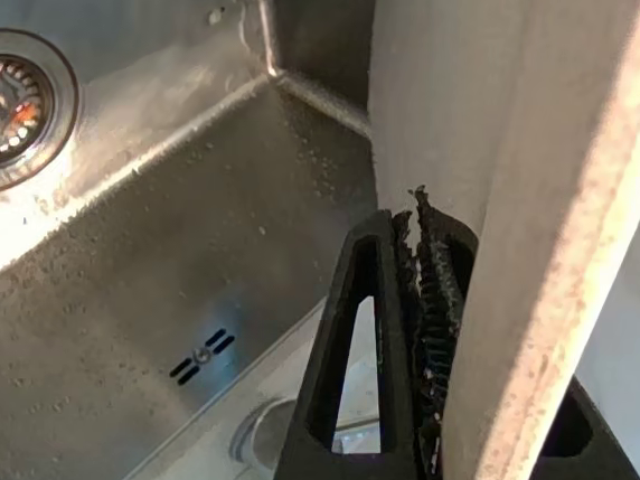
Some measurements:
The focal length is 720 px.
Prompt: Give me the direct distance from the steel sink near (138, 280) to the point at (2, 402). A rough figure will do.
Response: About 12 centimetres

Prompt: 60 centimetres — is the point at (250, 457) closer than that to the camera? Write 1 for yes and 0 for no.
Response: 1

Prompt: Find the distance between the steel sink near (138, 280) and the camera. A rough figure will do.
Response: About 54 centimetres

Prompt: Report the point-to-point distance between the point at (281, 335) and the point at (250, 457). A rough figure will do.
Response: About 9 centimetres

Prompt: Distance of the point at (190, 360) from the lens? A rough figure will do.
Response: About 50 centimetres

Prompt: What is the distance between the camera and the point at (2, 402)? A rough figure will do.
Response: About 48 centimetres

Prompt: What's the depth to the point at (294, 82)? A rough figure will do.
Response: About 64 centimetres

